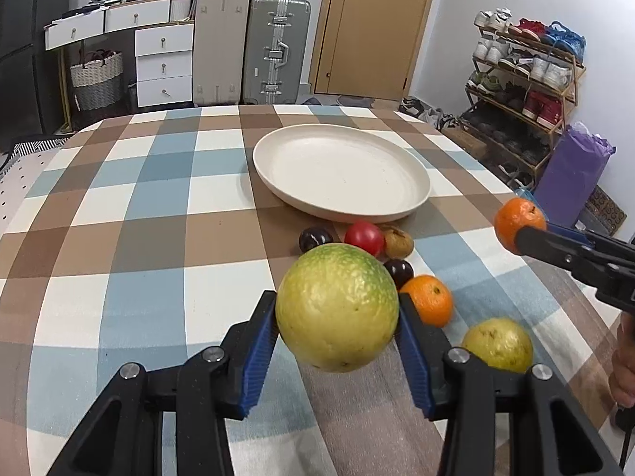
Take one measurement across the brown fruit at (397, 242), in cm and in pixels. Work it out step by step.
Physical size ≈ 3.2 cm
Edges: (383, 244), (414, 241)
Apparent size = √((414 − 383)² + (244 − 241)²) = 31 px
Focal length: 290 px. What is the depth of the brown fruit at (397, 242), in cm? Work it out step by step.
Distance = focal length × physical size ÷ apparent size = 290 × 3.2 ÷ 31 = 29.9 cm
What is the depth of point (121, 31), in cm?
125.6
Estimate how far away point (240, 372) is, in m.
0.069
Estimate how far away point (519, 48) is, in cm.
146.3
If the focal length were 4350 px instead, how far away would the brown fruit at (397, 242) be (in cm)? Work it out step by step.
Distance = focal length × physical size ÷ apparent size = 4350 × 3.2 ÷ 31 = 449.0 cm
